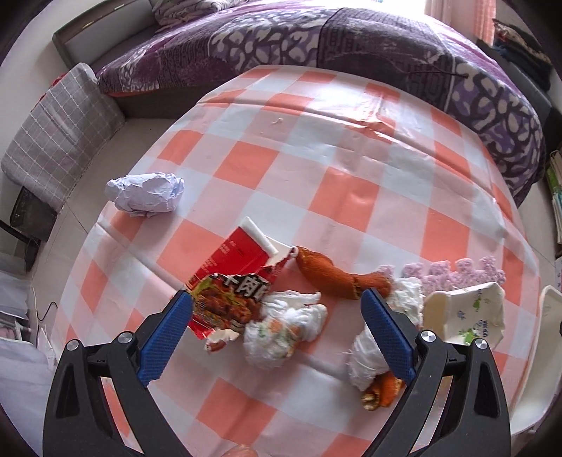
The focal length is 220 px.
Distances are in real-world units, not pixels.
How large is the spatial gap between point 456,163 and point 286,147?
0.698 feet

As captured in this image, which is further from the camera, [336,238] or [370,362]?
[336,238]

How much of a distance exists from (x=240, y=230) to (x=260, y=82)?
293 millimetres

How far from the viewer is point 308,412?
125mm

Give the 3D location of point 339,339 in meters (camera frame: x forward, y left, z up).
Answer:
(0.148, -0.048, -0.082)

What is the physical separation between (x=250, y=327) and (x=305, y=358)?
53mm

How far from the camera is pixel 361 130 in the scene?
0.215m

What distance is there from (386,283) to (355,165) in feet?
0.416

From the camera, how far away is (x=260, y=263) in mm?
143

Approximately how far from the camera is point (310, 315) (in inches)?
5.23

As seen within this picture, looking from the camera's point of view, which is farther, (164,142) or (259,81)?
(259,81)

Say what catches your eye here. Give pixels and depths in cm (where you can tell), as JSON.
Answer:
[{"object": "checked tabletop", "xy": [351, 197], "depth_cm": 19.4}, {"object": "purple foam strip", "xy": [460, 277], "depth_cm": 14.5}, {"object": "crushed white carton", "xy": [467, 316]}, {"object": "crumpled paper ball", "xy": [145, 192], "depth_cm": 18.9}, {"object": "torn red wrapper", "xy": [232, 281], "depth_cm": 13.0}, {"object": "white tissue wad", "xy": [281, 327], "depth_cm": 12.5}]

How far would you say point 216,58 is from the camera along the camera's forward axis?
39.8 centimetres

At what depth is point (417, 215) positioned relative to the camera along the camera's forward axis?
17.7 cm

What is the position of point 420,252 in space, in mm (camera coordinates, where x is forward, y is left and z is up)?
(163, -130, -18)

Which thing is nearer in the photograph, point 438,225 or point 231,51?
point 438,225

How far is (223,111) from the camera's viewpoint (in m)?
0.270

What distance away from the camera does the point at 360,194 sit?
19.4cm
